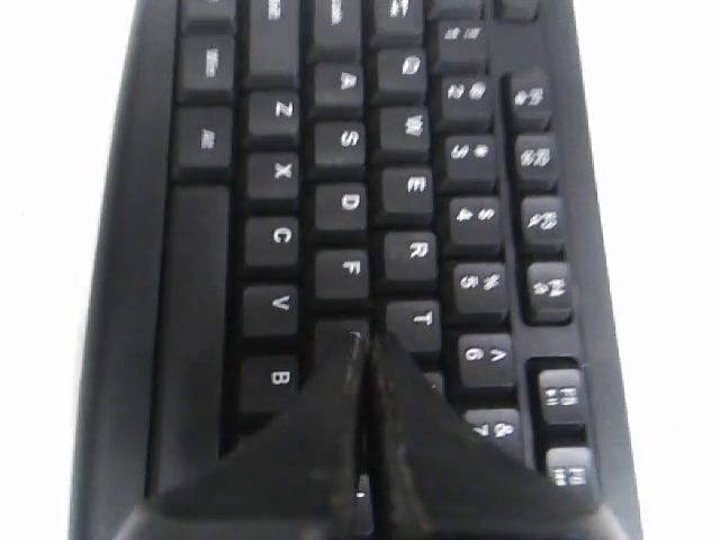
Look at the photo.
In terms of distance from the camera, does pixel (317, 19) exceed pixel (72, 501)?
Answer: Yep.
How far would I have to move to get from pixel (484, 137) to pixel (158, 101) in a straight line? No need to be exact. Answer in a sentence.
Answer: My estimate is 97 mm.
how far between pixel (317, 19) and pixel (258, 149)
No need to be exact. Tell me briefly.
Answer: 45 mm
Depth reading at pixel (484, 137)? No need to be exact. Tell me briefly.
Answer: Approximately 163 mm.
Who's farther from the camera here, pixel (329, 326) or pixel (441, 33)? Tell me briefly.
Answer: Pixel (441, 33), I'd say.
